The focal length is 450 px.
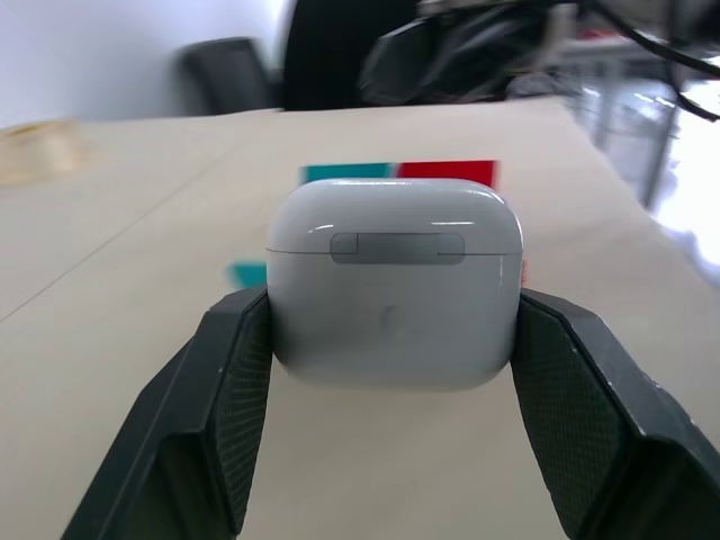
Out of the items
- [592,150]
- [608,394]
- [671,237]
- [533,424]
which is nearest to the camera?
[608,394]

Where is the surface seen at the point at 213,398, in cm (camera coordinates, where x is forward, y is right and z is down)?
(6.1, -2.0, 1.7)

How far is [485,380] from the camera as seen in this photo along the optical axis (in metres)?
0.09

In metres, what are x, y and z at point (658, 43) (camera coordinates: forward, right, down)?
(0.258, 0.177, -0.136)

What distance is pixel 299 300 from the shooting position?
0.291ft

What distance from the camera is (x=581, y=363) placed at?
0.216ft

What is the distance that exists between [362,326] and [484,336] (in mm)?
24

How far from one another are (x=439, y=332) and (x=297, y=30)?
1.01 metres

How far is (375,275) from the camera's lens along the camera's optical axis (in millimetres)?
87

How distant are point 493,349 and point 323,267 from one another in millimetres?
37

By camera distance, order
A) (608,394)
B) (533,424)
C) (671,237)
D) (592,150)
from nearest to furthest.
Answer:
(608,394) → (533,424) → (671,237) → (592,150)

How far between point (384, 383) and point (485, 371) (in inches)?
0.81

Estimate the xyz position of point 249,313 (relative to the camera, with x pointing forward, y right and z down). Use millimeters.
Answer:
(84, -21, 8)

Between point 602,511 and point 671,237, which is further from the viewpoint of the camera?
point 671,237

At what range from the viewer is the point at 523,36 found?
0.665ft

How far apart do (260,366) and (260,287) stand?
1.8 cm

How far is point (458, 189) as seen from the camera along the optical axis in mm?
87

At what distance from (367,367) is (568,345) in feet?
0.12

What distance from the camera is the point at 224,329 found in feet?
0.25

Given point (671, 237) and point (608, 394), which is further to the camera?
point (671, 237)

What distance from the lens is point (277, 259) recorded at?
8.9 centimetres

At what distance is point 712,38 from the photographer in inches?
9.88

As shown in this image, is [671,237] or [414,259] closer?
[414,259]
